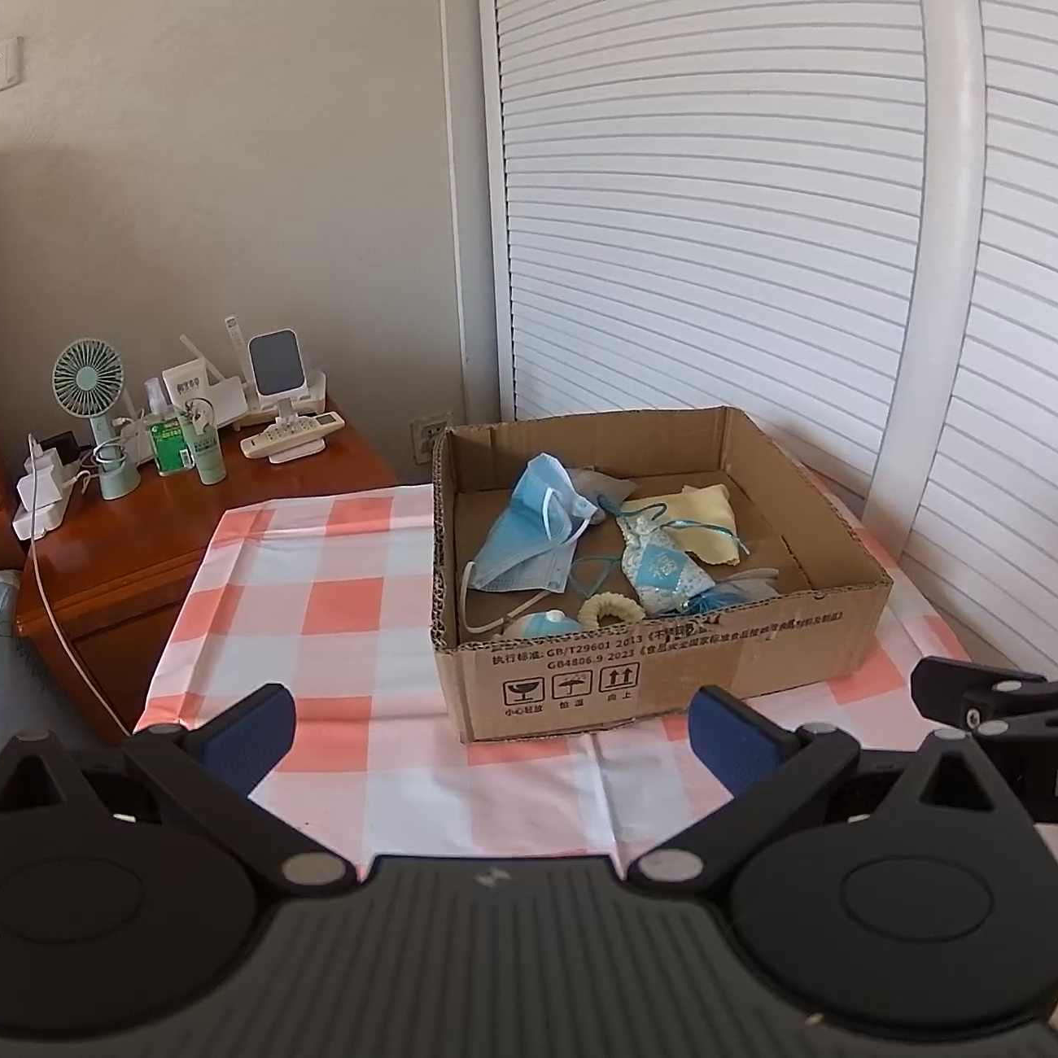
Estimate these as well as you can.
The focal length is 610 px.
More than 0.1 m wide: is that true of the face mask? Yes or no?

no

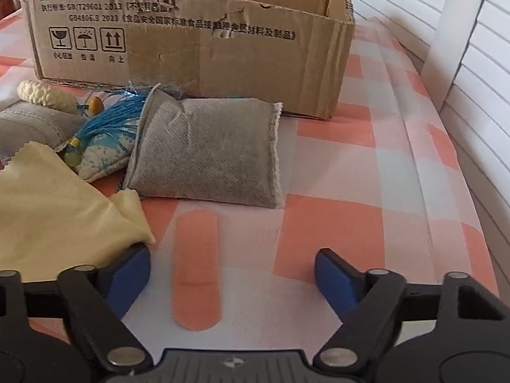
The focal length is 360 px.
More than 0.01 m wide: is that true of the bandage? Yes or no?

yes

